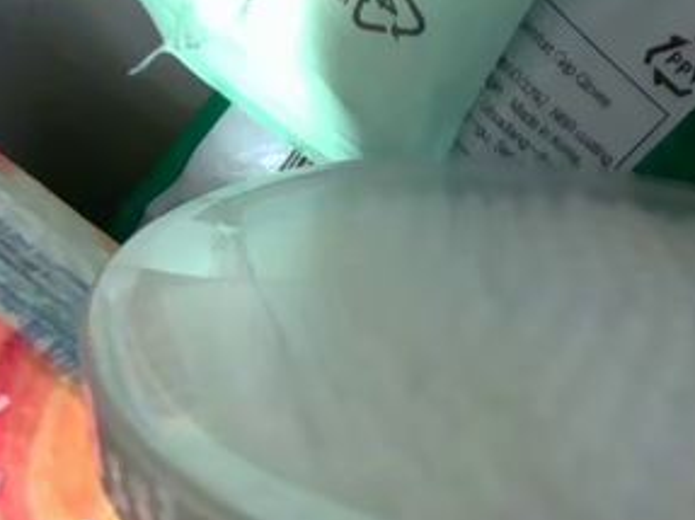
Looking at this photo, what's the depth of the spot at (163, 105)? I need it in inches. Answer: The spot at (163, 105) sits about 5.2 in away.
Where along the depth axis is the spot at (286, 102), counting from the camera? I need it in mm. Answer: 108 mm from the camera.
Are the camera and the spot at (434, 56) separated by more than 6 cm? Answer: yes
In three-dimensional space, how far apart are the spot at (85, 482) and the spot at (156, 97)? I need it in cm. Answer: Just about 5.8 cm.
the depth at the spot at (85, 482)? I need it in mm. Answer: About 108 mm from the camera.
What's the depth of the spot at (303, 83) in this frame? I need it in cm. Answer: Its depth is about 10.4 cm.
